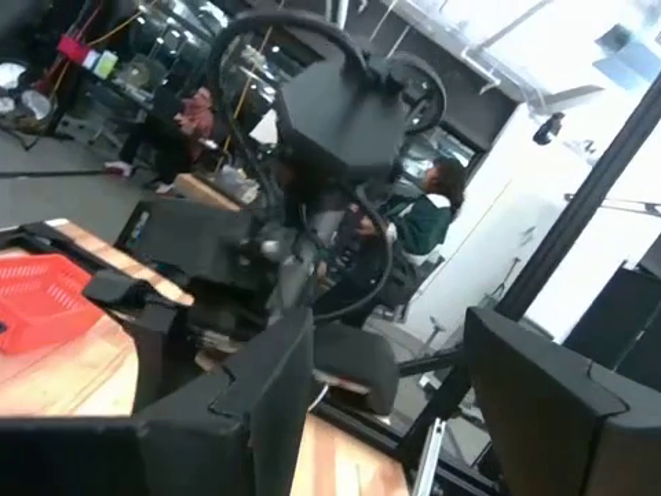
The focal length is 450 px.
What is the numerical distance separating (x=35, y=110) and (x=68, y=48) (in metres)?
0.593

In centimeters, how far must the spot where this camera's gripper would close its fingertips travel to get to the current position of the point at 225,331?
14.7

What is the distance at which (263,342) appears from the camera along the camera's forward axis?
0.085m

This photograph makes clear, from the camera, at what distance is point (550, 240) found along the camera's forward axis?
715 millimetres

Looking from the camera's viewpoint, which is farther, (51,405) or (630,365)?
(630,365)

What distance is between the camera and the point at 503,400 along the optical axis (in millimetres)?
84

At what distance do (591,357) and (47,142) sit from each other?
468.9 centimetres

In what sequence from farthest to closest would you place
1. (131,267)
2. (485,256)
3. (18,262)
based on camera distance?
(485,256) > (131,267) > (18,262)

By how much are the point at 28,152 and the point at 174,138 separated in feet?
3.664

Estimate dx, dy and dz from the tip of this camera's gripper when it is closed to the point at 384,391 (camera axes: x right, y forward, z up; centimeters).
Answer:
(1.1, 10.4, -4.9)

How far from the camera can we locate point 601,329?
8.320 feet

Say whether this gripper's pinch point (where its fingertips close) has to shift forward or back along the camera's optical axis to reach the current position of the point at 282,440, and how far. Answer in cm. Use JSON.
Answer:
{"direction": "back", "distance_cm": 3.1}

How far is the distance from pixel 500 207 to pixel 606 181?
3.547 metres

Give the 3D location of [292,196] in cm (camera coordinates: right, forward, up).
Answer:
(-2.0, 24.0, 2.7)

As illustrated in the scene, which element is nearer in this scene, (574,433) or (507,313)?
(574,433)

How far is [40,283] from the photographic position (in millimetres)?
615

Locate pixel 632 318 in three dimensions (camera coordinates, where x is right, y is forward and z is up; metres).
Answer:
(1.689, 2.387, -0.396)

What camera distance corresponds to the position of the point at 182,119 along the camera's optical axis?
3933 mm

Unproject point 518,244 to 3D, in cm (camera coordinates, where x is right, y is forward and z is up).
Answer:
(174.8, 405.5, 3.2)

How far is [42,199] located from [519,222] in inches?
149.02

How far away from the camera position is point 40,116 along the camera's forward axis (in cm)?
379.2

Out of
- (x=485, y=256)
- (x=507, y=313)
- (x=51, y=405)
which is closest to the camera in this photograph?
(x=51, y=405)

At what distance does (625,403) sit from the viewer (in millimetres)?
59

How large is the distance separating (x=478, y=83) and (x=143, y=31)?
314.6cm

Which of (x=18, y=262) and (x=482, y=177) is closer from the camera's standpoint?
(x=18, y=262)

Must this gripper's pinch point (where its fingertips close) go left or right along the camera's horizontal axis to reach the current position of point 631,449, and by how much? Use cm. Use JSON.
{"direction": "right", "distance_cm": 2.1}

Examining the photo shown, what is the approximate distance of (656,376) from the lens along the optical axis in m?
2.058
